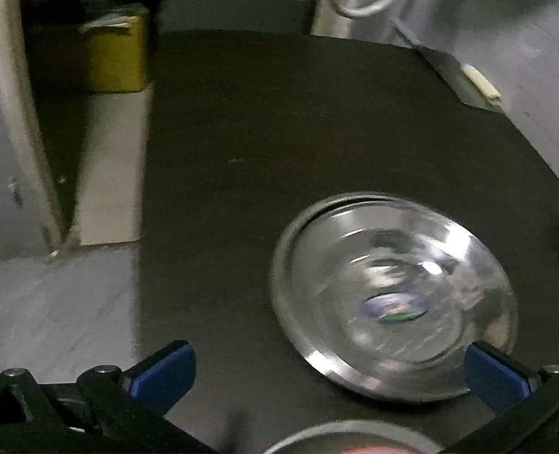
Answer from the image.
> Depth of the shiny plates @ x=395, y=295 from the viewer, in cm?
28.4 centimetres.
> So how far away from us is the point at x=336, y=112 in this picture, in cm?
45.0 centimetres.
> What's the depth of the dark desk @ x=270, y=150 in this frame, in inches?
15.4 inches.
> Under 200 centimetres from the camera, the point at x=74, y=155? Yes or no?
Yes.
